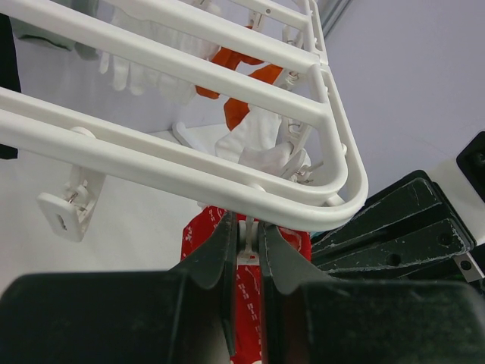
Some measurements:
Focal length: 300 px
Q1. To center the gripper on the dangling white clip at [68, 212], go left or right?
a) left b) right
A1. a

